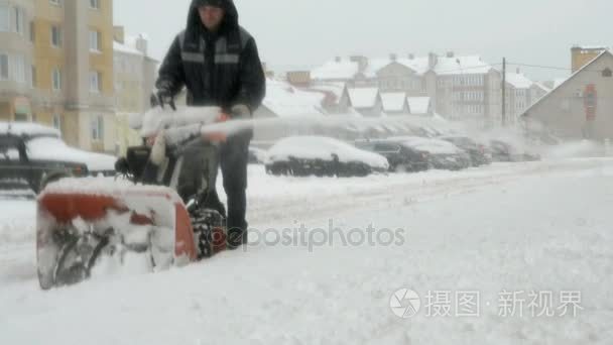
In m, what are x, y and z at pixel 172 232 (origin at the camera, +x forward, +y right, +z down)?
(4.14, -0.79, 0.36)

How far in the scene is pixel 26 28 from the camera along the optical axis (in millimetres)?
35906

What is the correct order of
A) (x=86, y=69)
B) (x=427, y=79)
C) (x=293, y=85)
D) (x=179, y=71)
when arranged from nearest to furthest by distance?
(x=179, y=71)
(x=86, y=69)
(x=293, y=85)
(x=427, y=79)

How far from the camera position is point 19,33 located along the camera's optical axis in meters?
35.0

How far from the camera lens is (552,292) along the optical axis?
3557 millimetres

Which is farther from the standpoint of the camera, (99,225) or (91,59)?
(91,59)

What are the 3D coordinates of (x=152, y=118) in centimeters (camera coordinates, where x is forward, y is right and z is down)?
(459, -101, -35)

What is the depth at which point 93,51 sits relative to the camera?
1654 inches

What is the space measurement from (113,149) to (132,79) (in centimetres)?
1939

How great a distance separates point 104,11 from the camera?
42.3 metres

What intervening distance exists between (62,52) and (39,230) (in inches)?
1479

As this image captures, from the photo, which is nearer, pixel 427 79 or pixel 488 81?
pixel 488 81

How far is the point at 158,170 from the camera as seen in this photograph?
454 cm

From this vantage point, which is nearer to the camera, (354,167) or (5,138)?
(5,138)

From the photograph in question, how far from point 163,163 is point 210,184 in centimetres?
40

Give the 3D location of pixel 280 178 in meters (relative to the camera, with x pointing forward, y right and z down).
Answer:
(18.88, -0.70, 0.15)

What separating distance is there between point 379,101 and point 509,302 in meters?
62.7

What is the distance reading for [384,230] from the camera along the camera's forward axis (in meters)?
6.00

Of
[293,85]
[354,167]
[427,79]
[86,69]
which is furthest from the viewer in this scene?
[427,79]

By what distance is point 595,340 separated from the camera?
2912 millimetres

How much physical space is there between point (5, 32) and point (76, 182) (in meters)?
33.0

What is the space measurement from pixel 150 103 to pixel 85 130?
114ft

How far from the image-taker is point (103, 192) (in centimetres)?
420
